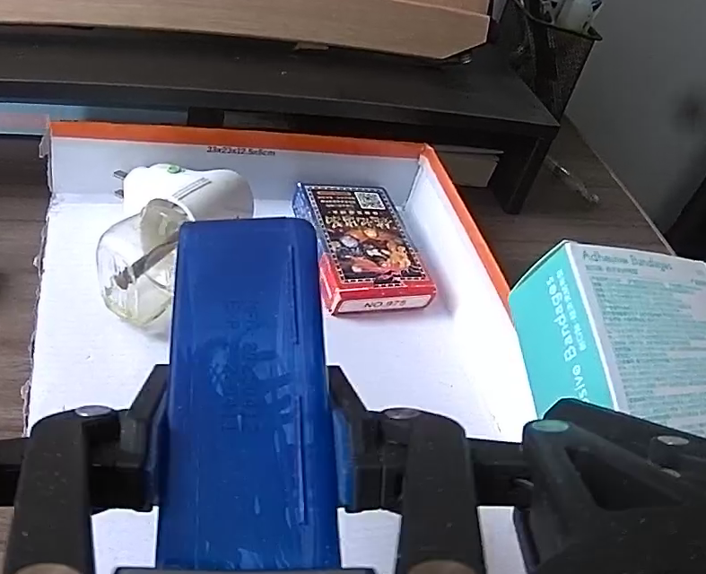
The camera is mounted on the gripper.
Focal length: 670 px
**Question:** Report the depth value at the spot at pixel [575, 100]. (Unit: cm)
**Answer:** about 68.8 cm

